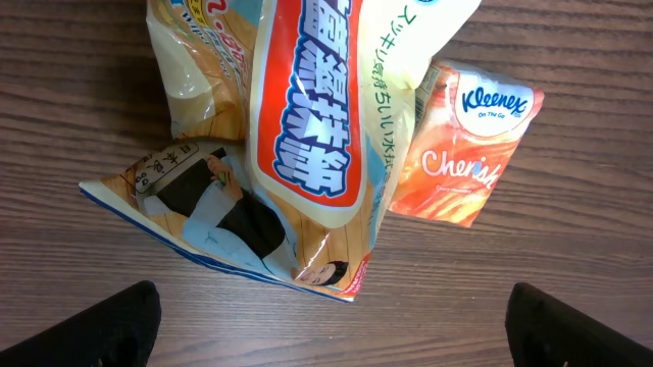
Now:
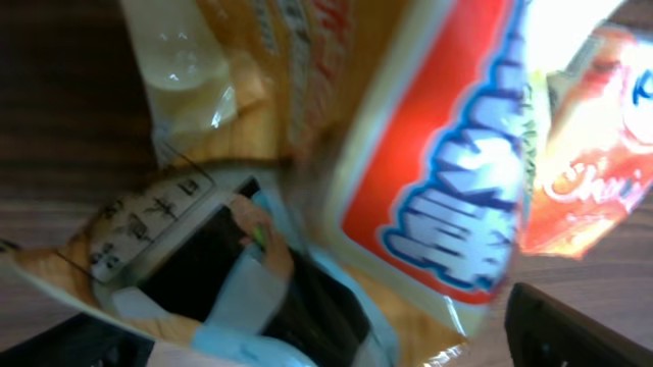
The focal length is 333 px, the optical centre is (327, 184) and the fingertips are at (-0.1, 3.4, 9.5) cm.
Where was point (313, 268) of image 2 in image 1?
[256, 201]
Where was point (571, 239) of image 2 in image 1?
[456, 211]
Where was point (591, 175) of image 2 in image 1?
[445, 158]
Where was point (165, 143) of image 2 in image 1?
[177, 130]
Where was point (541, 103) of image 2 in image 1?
[408, 111]
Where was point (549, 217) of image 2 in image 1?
[426, 187]
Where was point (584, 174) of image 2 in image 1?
[441, 157]
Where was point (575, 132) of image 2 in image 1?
[433, 128]
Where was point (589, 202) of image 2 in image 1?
[449, 177]
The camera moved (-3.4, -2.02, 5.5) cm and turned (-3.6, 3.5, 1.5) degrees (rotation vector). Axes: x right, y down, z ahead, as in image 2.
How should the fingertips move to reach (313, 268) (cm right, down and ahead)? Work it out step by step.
Match in image 1: (256, 201)
Lens distortion: small
Corrected for the turn = (256, 201) rotated by (3.6, -3.5, -1.5) degrees = (235, 182)
Shift in y = 182 - 268 = -86 px
Pixels from centre = 182 - 184 = -2 px
Depth = (focal length · move down - pixels from centre · move ahead) / shift = (333 · (-2.02) - (-2) · 5.5) / (-86) = (-672.66 - (-11)) / (-86) = -661.66 / (-86) = 7.7 cm
Right of the camera = (x - centre x) · depth / focal length = (313 - 327) · 7.7 / 333 = -0.3 cm
Down from the camera = (y - centre y) · depth / focal length = (268 - 184) · 7.7 / 333 = 1.9 cm
Offset = (right, down, depth) - fingertips = (-0.3, 1.9, 7.7) - (-0.1, 3.4, 9.5) = (-0.2, -1.5, -1.8) cm
If I closed now, would that point be between the fingertips? no
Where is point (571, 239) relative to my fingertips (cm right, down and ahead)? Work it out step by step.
Match in image 1: (456, 211)
Lens distortion: small
Corrected for the turn = (456, 211) rotated by (3.6, -3.5, -1.5) degrees = (433, 187)
Shift in x = 433 - 571 = -138 px
Pixels from centre = 433 - 327 = 106 px
Depth = (focal length · move right - pixels from centre · move ahead) / shift = (333 · (-3.4) - 106 · 5.5) / (-138) = (-1132.2 - 583) / (-138) = -1715.2 / (-138) = 12.4 cm
Right of the camera = (x - centre x) · depth / focal length = (571 - 327) · 12.4 / 333 = 9.1 cm
Down from the camera = (y - centre y) · depth / focal length = (239 - 184) · 12.4 / 333 = 2.0 cm
Offset = (right, down, depth) - fingertips = (9.1, 2.0, 12.4) - (-0.1, 3.4, 9.5) = (9.2, -1.4, 2.9) cm
If I closed now, would that point be between the fingertips? no
